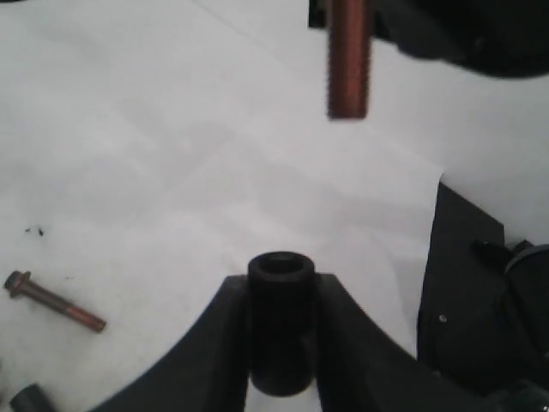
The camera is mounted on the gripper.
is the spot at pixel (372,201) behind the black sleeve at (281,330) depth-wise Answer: yes
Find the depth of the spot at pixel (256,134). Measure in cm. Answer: 57.4 cm
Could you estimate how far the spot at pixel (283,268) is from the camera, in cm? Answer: 11.3 cm
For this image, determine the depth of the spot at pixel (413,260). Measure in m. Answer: 0.531 m
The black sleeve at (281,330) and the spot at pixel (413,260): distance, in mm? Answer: 464 mm
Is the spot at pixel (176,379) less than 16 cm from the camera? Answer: yes
